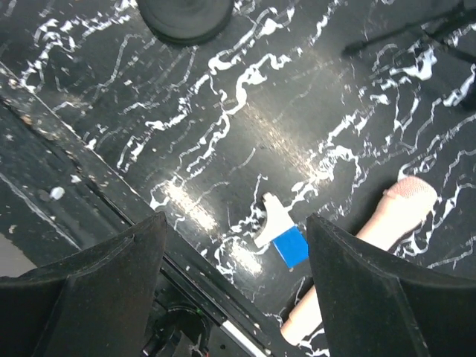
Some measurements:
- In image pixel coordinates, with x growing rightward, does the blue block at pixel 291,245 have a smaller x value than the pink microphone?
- Yes
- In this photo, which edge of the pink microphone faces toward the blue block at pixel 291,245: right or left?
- Left
